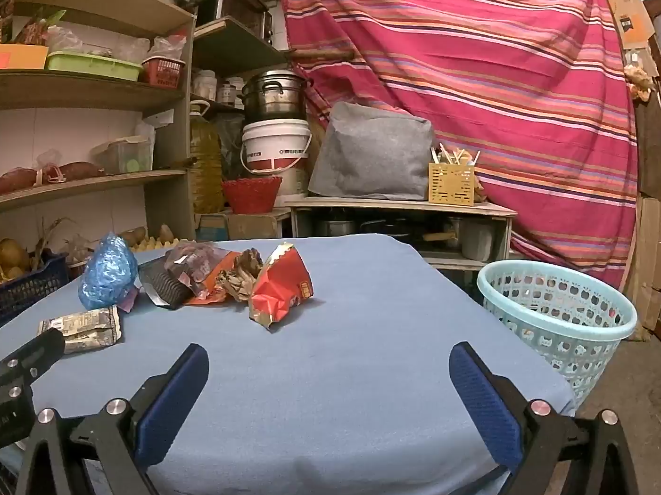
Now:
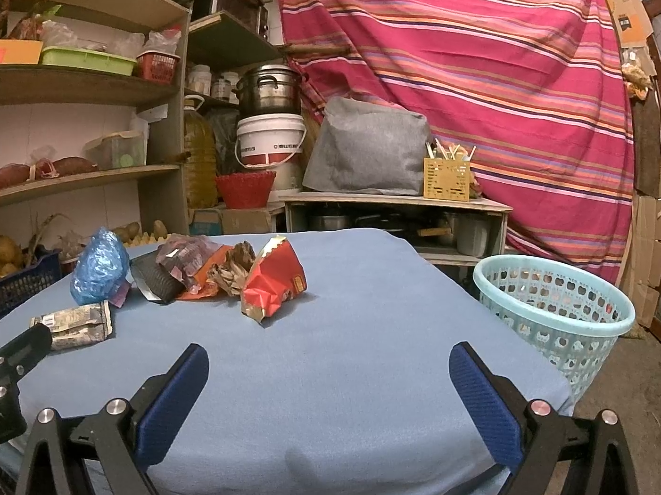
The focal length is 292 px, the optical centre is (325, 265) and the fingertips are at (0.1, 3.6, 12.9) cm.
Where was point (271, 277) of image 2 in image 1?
[279, 284]
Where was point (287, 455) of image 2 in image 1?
[294, 456]
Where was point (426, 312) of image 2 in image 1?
[431, 317]
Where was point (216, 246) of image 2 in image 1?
[224, 252]
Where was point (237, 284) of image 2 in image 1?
[245, 290]
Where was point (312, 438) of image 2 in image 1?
[319, 439]
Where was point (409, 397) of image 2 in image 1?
[414, 400]
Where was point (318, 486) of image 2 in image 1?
[324, 487]
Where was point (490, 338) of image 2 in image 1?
[492, 340]
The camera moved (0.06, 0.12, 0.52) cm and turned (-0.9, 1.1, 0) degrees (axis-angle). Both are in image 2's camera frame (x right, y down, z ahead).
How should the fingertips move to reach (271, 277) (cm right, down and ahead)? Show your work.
In image 1: (279, 284)
Lens distortion: small
Corrected for the turn = (279, 284) rotated by (0.9, -1.1, 0) degrees = (273, 279)
Disparity in x = 273 - 271 = 2 px, too small to triangulate
Depth by eye ≈ 29.9 cm
Right of the camera = (x - centre x) * depth / focal length = (271 - 325) * 29.9 / 292 = -5.5 cm
Down from the camera = (y - centre y) * depth / focal length = (277 - 265) * 29.9 / 292 = 1.2 cm
From the fingertips = (right, down, depth) - fingertips = (-5.5, 1.2, 29.9) - (0.1, 3.6, 12.9) = (-5.6, -2.4, 17.0) cm
Is that point where the fingertips would close? no
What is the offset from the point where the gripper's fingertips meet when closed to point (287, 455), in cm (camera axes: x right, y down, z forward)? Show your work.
In image 1: (294, 456)
Lens distortion: too large to triangulate
Depth by eye ≈ 14.0 cm
Right of the camera ≈ -2.2 cm
Down from the camera ≈ 10.9 cm
From the fingertips = (right, down, depth) - fingertips = (-2.2, 10.9, 14.0) - (0.1, 3.6, 12.9) = (-2.3, 7.3, 1.1) cm
Is that point where the fingertips would close? no
